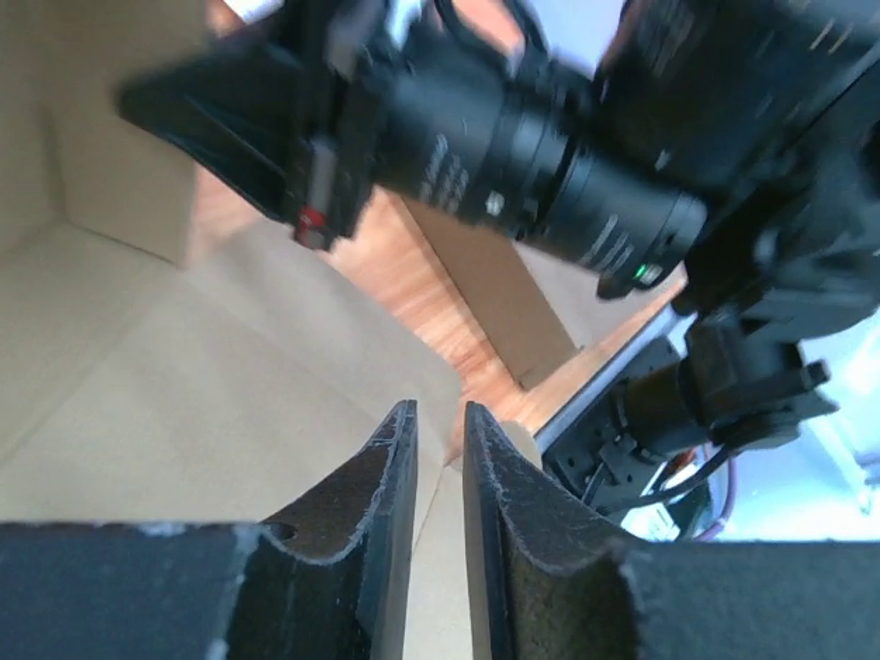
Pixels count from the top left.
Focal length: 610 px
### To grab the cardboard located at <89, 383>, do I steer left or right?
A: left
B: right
A

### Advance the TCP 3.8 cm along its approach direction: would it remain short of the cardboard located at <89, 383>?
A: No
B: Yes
B

